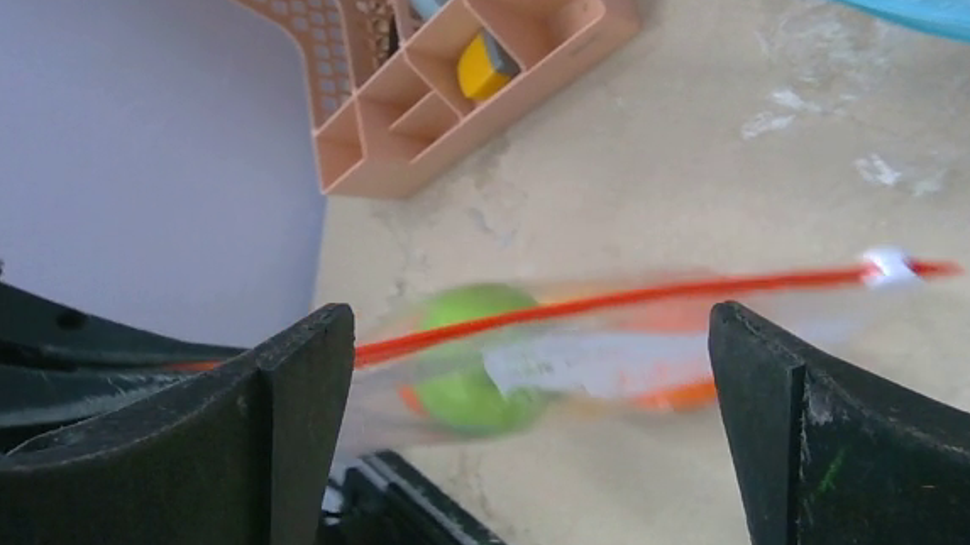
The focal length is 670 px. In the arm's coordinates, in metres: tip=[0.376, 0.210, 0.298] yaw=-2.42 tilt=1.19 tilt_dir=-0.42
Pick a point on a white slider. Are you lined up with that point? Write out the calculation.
White slider: at (892, 271)
Spot straight below the gripper: (932, 315)
Error right in the image ~ -0.018 m
Error up in the image ~ 0.024 m
Image right, in the arm's axes = (cos(yaw), sin(yaw)) = (cos(-2.42), sin(-2.42)) = (-0.751, -0.661)
Image up, in the arm's axes = (-sin(yaw), cos(yaw)) = (0.661, -0.751)
Move = error right * image right + error up * image up = -0.018 * (-0.751, -0.661) + 0.024 * (0.661, -0.751) = (0.029, -0.006) m
Goal = tip + move = (0.376, 0.210) + (0.029, -0.006) = (0.405, 0.204) m
Length of the move = sqrt(0.029**2 + (-0.006)**2) = 0.030 m
Lined up (within 0.02 m)? 0.030 >= 0.02, so no
